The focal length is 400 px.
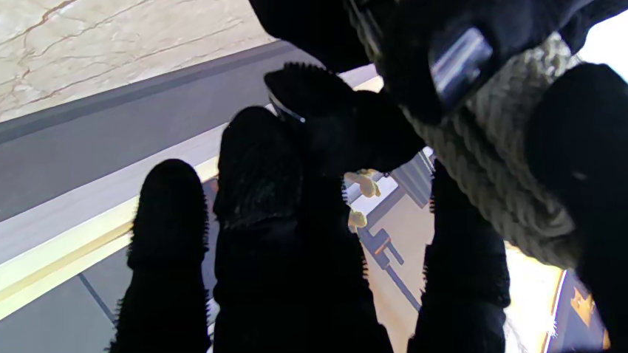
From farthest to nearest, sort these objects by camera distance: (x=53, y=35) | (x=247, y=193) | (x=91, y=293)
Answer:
1. (x=91, y=293)
2. (x=53, y=35)
3. (x=247, y=193)

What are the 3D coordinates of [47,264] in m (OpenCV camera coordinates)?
(-0.219, 0.073, 0.343)

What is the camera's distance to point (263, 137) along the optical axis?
0.091 m

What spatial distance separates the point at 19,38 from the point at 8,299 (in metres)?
0.195

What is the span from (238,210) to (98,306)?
1.044 ft

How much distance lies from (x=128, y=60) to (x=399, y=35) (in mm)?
396

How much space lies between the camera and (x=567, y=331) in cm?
72.8

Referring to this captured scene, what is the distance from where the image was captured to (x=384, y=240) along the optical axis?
55.0 centimetres

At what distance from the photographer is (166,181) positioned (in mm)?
105

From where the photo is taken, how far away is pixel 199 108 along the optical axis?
490 mm

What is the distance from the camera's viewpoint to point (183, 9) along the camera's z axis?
14.53 inches

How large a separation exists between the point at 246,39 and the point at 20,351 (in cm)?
40.1

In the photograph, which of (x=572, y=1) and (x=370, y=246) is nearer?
(x=572, y=1)

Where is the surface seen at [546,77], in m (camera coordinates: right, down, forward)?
(0.045, -0.019, 0.076)

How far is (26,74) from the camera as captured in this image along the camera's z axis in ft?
1.063

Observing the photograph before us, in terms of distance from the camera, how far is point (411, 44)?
66mm

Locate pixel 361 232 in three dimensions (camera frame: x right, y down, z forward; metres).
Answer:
(0.064, 0.073, 0.533)

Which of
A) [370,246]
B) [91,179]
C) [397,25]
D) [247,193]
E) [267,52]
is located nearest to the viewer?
[397,25]

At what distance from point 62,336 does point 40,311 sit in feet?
0.086

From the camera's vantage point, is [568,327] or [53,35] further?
[568,327]

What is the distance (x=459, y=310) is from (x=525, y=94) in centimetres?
5.4

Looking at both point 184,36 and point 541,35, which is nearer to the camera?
point 541,35

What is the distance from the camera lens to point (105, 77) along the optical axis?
15.98 inches
